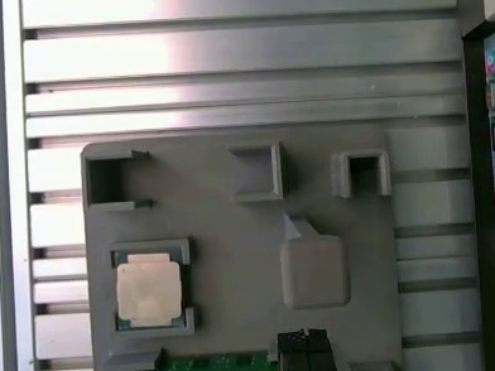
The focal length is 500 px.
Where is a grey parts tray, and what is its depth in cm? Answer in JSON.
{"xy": [243, 223], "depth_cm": 35.5}
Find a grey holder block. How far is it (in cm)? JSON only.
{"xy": [360, 170], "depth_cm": 34.6}
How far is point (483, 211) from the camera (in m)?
0.347
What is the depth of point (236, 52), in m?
0.365
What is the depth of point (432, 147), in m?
0.365
